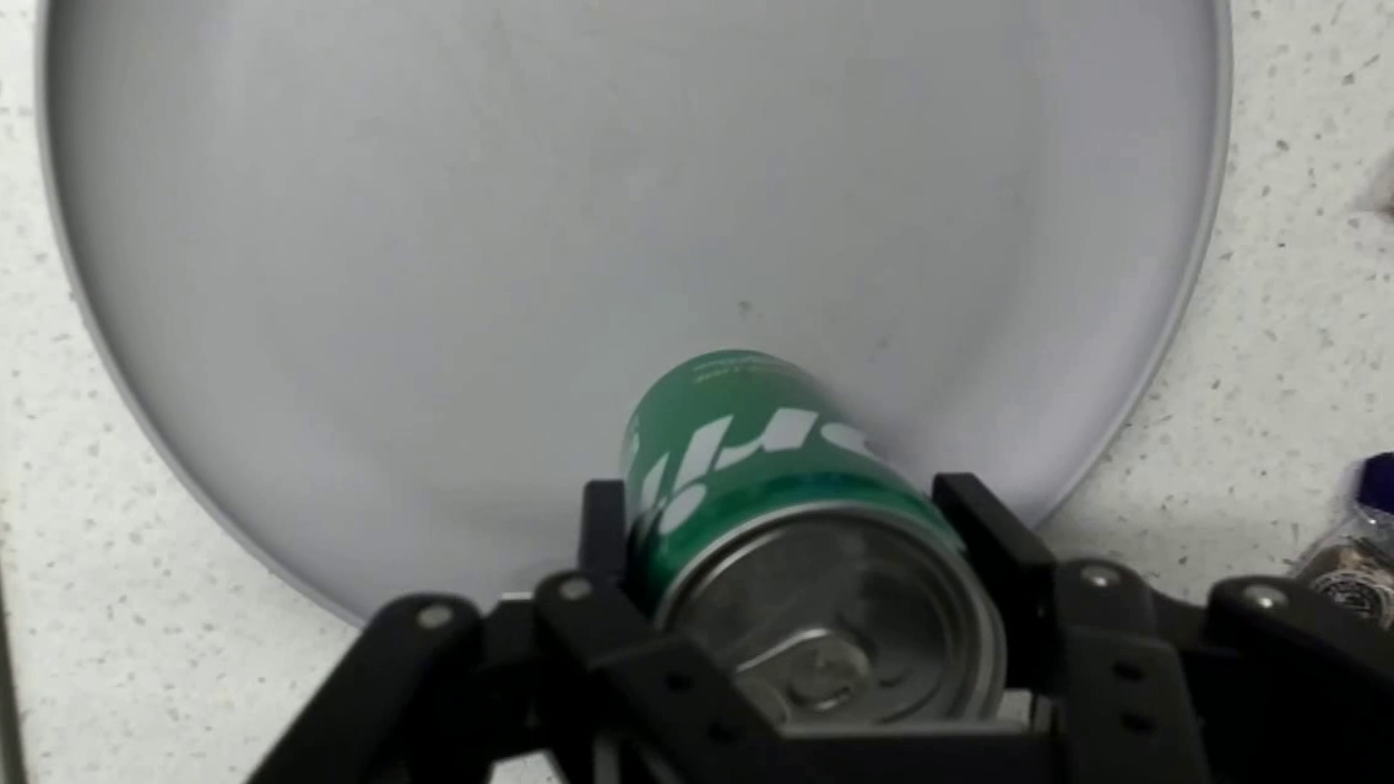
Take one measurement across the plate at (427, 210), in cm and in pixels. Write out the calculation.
Real size ~ 26.5 cm
Edges: (85, 310), (1181, 310)
Size in pixels = 1181 - 85 = 1096 px
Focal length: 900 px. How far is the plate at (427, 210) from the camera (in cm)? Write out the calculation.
Distance = focal length * real size / size in pixels = 900 * 26.5 / 1096 = 21.8 cm
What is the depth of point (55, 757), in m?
0.255
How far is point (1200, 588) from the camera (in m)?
0.245
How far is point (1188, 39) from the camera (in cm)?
20.9
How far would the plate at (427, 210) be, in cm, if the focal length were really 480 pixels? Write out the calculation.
Distance = focal length * real size / size in pixels = 480 * 26.5 / 1096 = 11.6 cm
